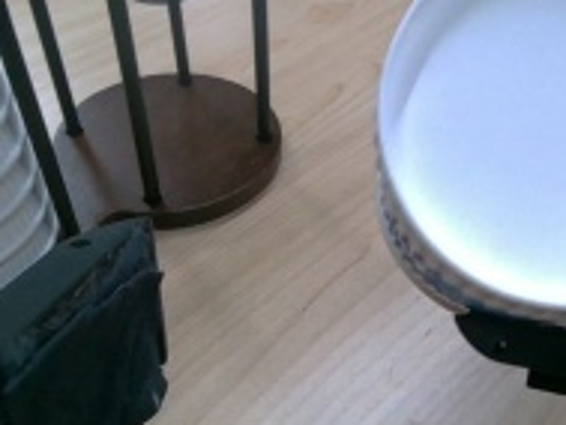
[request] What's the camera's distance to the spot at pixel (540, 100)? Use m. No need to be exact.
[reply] 0.09 metres
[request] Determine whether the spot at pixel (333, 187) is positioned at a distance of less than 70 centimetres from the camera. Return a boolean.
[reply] true
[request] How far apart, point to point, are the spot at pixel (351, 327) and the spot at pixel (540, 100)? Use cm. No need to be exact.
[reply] 18 centimetres
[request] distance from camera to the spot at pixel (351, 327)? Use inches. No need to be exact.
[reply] 10 inches
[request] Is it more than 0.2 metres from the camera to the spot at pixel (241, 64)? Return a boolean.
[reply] true
